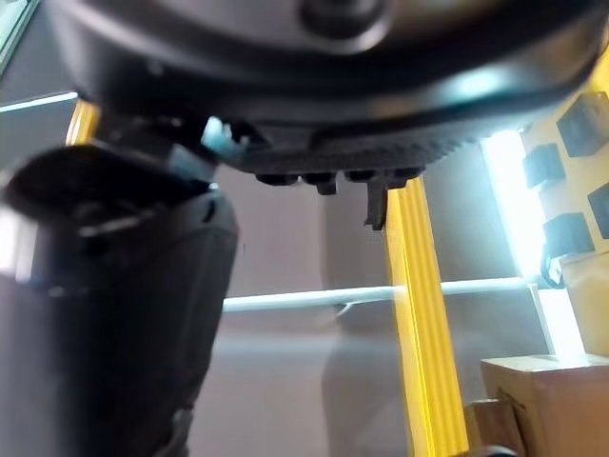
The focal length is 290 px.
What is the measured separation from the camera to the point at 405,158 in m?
0.075

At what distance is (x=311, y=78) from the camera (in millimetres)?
46

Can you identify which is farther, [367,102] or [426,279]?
[426,279]

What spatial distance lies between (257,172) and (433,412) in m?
0.380

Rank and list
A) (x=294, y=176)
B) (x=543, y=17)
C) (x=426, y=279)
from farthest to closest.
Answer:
1. (x=426, y=279)
2. (x=294, y=176)
3. (x=543, y=17)

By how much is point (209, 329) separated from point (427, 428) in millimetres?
367

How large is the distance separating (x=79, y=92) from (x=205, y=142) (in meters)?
0.023

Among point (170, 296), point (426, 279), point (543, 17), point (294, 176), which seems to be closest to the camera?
point (543, 17)

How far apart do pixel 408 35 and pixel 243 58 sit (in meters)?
0.025

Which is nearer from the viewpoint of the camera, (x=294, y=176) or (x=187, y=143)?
(x=187, y=143)

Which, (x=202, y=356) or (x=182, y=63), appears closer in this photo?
(x=182, y=63)

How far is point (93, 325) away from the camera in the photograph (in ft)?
0.155

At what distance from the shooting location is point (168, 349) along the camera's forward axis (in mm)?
64

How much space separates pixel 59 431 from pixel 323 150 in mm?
75

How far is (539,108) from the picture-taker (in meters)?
0.054

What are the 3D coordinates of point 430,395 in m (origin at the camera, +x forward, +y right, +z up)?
(0.346, 0.142, -0.193)

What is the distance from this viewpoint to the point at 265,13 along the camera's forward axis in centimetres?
4.0

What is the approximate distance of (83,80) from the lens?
4.9cm

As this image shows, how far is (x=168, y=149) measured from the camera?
61 mm

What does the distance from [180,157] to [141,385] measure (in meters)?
0.048

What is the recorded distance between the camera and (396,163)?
0.259ft

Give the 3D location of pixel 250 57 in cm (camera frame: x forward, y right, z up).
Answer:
(4.4, -0.9, 2.7)

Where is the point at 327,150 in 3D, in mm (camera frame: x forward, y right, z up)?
(68, 4, 20)
